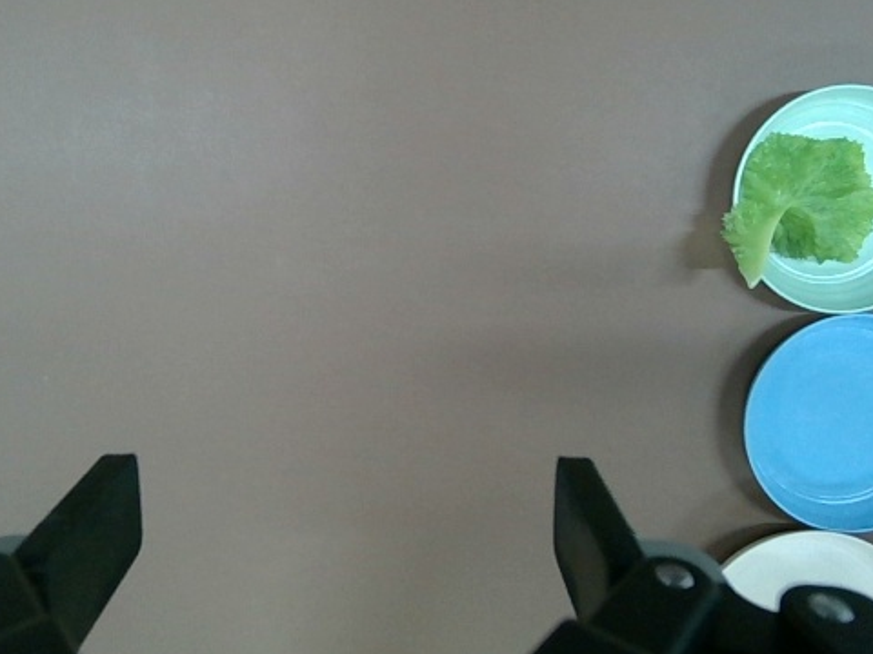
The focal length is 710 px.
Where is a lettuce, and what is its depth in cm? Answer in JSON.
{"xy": [808, 204], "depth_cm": 60.6}
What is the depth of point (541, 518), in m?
0.64
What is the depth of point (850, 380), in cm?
63.5
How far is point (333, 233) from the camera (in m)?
0.62
